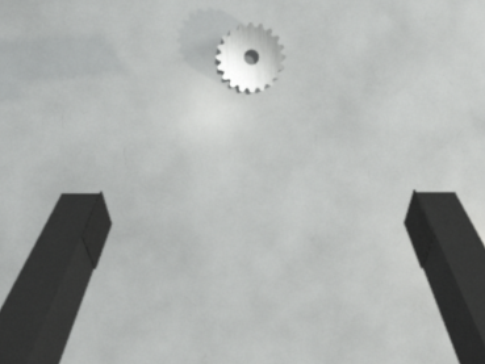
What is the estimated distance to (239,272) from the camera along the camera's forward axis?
27.7 centimetres

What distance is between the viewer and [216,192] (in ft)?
0.88

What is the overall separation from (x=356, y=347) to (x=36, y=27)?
289 millimetres

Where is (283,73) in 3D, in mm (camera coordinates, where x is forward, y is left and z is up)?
(260, -26, 70)

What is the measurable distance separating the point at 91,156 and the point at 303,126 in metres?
0.13

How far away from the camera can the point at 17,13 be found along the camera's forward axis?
0.24 metres

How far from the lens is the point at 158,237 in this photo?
268 millimetres

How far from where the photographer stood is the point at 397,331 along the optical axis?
0.29 meters

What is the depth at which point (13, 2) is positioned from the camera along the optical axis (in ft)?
0.78

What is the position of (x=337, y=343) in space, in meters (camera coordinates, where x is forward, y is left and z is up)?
(0.291, -0.063, -0.106)

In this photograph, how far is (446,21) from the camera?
0.873ft

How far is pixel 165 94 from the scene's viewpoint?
0.837 feet
